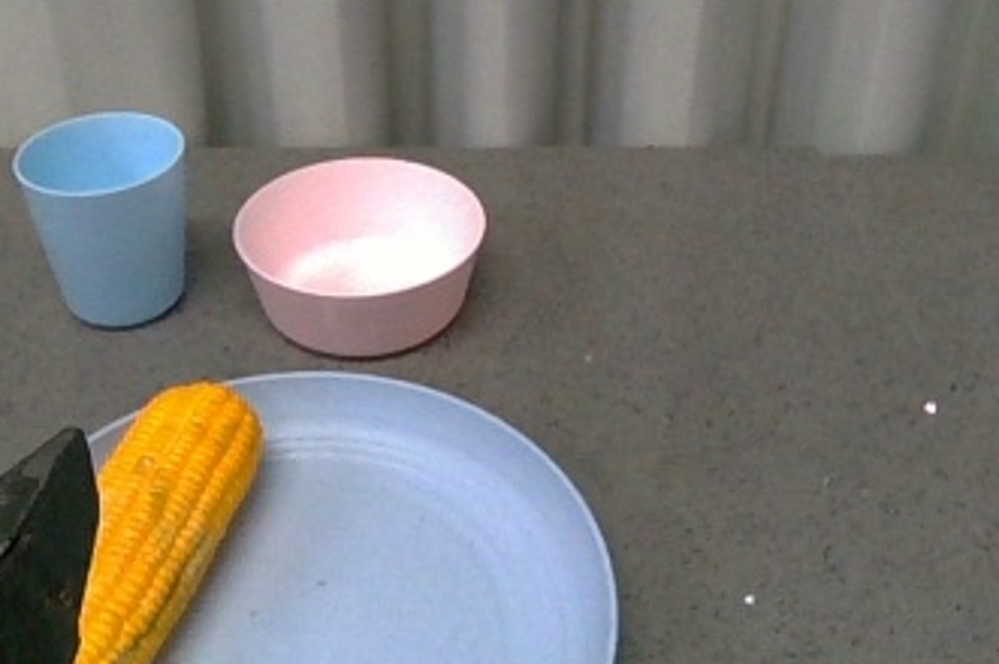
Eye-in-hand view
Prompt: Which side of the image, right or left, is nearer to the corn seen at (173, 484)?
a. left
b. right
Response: a. left

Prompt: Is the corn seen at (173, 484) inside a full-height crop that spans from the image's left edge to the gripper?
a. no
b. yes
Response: b. yes

